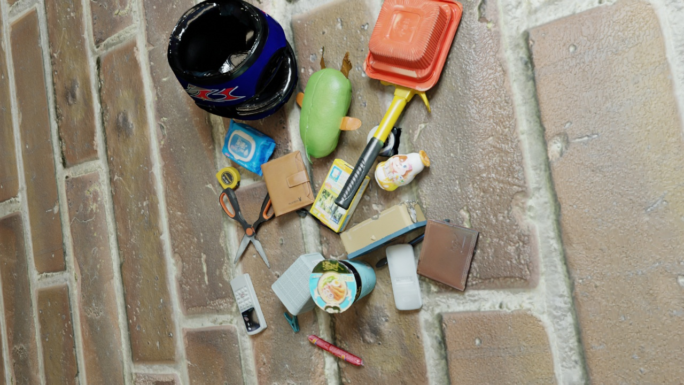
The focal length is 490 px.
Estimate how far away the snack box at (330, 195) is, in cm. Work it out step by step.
Opposite edges: (353, 167), (324, 224)
Real span ≈ 14.1 cm
Apparent span = √((353 − 324)² + (224 − 167)²) = 64 px
Distance from the camera = focal length × real span ÷ apparent span = 490 × 14.1 ÷ 64 = 108.0 cm
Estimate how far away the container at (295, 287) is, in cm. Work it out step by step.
Opposite edges: (324, 258), (281, 302)
Real span ≈ 13.7 cm
Apparent span = √((324 − 281)² + (302 − 258)²) = 62 px
Distance from the camera = focal length × real span ÷ apparent span = 490 × 13.7 ÷ 62 = 108.3 cm
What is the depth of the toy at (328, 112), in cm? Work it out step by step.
Opposite edges: (322, 48), (337, 144)
Real span ≈ 21.0 cm
Apparent span = √((337 − 322)² + (144 − 48)²) = 97 px
Distance from the camera = focal length × real span ÷ apparent span = 490 × 21.0 ÷ 97 = 106.1 cm
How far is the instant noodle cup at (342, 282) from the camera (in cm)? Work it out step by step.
Opposite edges: (308, 285), (375, 285)
Real span ≈ 14.0 cm
Apparent span = 375 − 308 = 67 px
Distance from the camera = focal length × real span ÷ apparent span = 490 × 14.0 ÷ 67 = 102.4 cm
